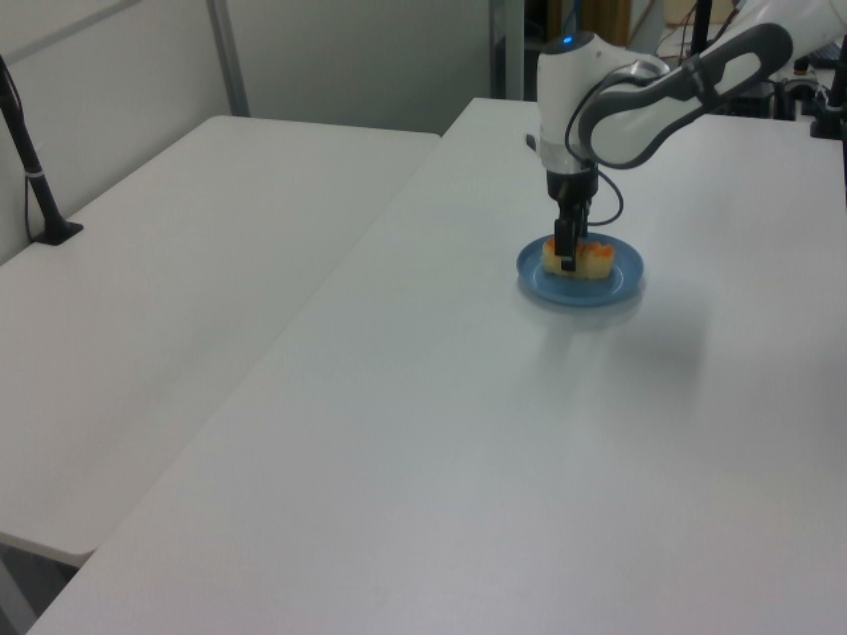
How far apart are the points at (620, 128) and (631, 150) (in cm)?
3.2
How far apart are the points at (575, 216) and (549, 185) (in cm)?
5.8
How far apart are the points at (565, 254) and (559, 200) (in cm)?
8.1
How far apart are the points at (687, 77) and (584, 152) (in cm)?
21.2
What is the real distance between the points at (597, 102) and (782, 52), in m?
0.213
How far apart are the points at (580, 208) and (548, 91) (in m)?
0.205
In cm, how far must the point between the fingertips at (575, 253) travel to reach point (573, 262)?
5.3
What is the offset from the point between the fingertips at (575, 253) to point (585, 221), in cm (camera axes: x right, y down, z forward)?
1.8, -5.1, 0.7
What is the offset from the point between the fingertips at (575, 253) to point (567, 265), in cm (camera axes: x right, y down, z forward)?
-2.1, 2.2, -5.0
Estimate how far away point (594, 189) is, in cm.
117.9
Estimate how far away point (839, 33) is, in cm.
90.0
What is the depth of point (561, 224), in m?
1.173
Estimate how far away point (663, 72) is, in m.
1.048
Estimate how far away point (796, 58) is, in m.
0.913
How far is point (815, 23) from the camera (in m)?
0.885
